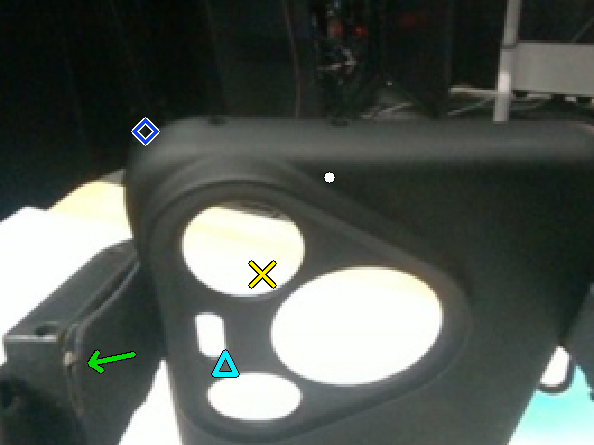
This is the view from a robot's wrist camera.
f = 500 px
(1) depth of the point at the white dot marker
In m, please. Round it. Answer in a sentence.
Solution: It's about 0.07 m away.
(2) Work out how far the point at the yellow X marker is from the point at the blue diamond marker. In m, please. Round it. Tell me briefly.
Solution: Somewhere around 1.22 m.
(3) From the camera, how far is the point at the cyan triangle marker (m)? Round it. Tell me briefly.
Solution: Approximately 0.09 m.
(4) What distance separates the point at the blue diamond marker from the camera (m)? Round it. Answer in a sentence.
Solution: It's about 1.56 m away.
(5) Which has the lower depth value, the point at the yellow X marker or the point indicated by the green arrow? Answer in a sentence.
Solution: The point indicated by the green arrow is the nearer one.
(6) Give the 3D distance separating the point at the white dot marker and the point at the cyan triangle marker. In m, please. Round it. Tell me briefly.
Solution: Roughly 0.04 m in a straight line.
